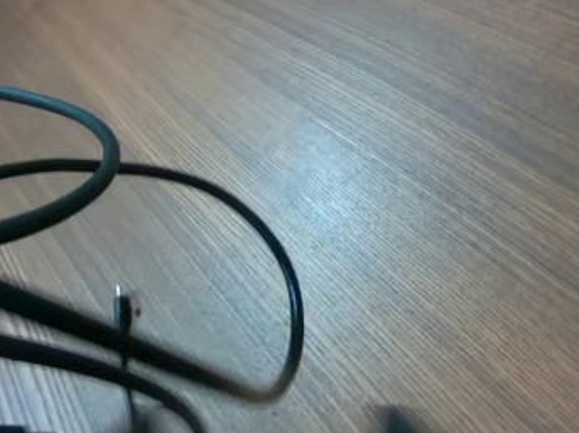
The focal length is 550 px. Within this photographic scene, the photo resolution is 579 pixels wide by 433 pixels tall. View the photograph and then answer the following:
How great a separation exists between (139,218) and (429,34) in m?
0.227

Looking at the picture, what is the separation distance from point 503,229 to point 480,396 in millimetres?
84

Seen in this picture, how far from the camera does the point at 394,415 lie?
255mm

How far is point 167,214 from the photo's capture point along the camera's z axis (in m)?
0.365

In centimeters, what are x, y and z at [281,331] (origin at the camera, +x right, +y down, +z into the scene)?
(-0.5, 6.2, 29.6)

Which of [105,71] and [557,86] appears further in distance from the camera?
[105,71]

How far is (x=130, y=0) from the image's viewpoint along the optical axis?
0.505 m

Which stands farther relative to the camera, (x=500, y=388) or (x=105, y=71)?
(x=105, y=71)

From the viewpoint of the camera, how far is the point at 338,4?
1.316ft

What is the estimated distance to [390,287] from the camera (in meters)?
0.285

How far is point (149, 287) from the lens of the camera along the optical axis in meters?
0.342

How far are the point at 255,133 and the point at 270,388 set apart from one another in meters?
0.170

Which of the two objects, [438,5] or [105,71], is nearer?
[438,5]

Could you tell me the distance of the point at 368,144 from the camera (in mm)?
333

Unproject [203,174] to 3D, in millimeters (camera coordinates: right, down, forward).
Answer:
(-58, -28, 371)

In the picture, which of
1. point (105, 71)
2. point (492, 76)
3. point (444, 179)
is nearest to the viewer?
point (444, 179)

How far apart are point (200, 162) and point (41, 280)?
0.140 meters

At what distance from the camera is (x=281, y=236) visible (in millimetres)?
324

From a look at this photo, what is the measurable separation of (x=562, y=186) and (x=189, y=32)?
0.309 metres

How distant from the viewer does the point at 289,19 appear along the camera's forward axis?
0.412 metres

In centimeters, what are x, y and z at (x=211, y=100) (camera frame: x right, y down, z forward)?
(-5.7, -8.5, 40.1)

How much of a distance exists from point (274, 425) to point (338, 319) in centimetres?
6.3

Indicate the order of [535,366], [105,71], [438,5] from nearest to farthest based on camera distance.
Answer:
[535,366], [438,5], [105,71]
